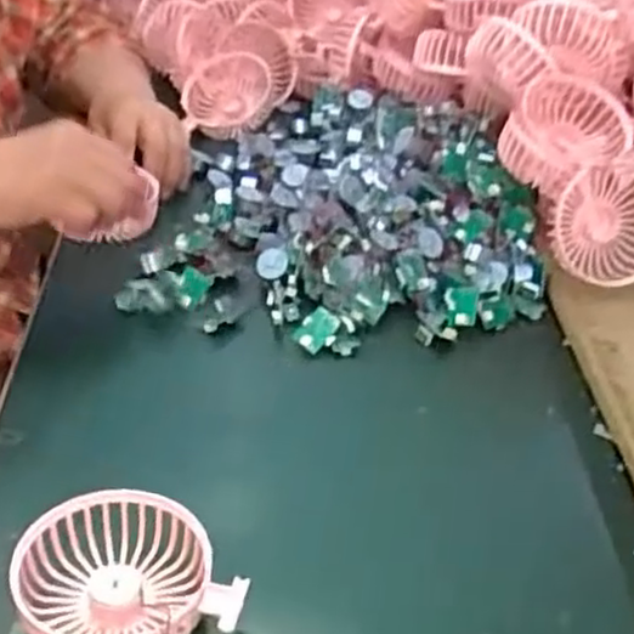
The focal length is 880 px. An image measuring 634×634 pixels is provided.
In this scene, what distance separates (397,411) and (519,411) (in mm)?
81

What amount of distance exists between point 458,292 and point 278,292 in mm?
128

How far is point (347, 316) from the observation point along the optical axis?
1.978 ft

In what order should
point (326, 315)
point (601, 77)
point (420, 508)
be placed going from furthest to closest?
point (601, 77)
point (326, 315)
point (420, 508)

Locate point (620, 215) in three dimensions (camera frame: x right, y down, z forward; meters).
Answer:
(0.221, -0.074, 0.649)

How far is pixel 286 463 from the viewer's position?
544 millimetres

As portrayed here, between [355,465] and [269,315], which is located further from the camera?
[269,315]

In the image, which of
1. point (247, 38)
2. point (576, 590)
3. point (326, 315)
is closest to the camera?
point (576, 590)

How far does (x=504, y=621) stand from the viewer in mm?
453

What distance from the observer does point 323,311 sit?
0.609 metres

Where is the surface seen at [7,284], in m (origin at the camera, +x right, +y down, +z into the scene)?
(-0.299, -0.031, 0.858)

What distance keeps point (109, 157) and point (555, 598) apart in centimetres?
38.8

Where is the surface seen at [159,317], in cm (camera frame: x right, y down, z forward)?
(-11.0, 0.1, 61.8)

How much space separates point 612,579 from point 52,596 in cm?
28.6

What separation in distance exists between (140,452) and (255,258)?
0.606 feet

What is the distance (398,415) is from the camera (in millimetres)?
562

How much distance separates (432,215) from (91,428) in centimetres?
30.3

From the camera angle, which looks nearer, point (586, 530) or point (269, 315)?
point (586, 530)

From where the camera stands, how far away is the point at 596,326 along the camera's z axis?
0.609m

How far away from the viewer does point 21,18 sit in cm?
90.1

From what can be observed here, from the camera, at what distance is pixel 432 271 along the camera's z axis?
646 millimetres

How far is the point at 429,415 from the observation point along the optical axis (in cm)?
55.9

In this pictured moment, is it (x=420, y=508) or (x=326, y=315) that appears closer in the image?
(x=420, y=508)
